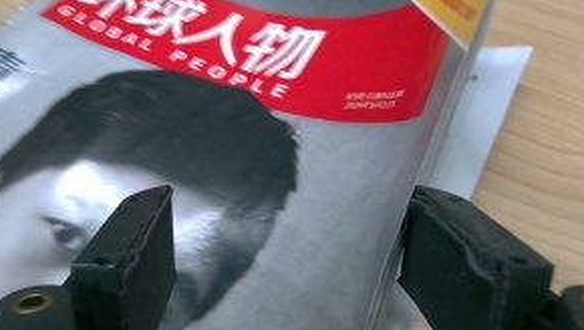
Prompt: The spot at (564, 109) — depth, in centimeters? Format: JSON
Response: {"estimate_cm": 16.5}

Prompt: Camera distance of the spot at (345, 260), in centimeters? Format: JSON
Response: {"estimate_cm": 12.4}

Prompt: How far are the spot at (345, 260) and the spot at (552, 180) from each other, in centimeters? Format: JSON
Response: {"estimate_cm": 7.6}

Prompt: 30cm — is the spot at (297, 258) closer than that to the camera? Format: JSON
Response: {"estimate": true}

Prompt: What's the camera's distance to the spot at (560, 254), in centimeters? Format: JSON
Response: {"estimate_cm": 13.3}

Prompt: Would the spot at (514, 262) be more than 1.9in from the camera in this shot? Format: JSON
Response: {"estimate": true}

